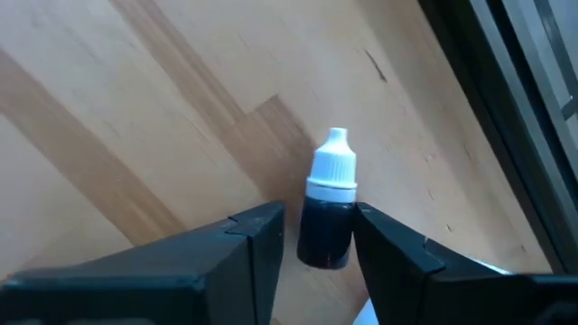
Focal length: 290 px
In the end effector's own frame, reaching the white cap takes a move of 2 mm right, 23 mm up and 7 mm back.
The gap from the gripper tips to the slim dark food coloring dropper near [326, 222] is around 14 mm.
